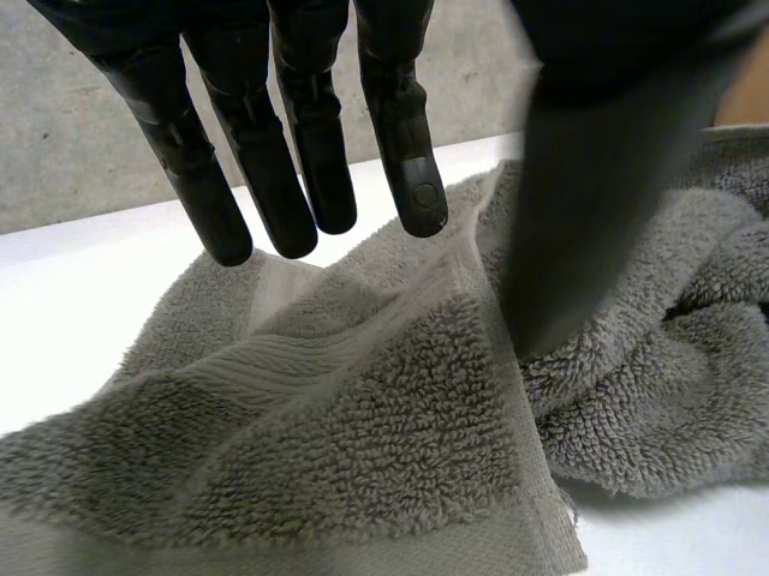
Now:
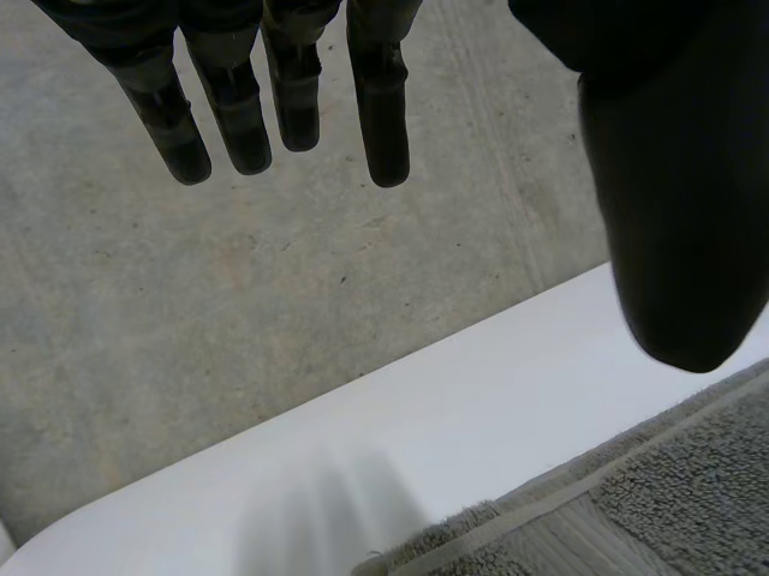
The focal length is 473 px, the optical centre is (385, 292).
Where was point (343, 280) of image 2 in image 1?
[45, 136]
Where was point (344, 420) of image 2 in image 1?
[16, 251]
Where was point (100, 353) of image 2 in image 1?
out of view
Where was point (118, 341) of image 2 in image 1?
out of view
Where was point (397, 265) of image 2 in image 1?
[103, 135]
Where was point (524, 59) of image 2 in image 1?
out of view
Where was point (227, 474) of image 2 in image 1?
out of view
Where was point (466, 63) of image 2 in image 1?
out of view
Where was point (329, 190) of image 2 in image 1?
[34, 48]
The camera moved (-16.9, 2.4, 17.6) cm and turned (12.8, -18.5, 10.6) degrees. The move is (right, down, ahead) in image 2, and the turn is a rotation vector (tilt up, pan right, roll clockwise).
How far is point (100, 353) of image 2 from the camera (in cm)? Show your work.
Match in image 1: out of view, so can't triangulate
Depth ≈ 42.5 cm
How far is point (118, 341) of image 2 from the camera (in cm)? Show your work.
Match in image 1: out of view, so can't triangulate
Depth ≈ 42.8 cm
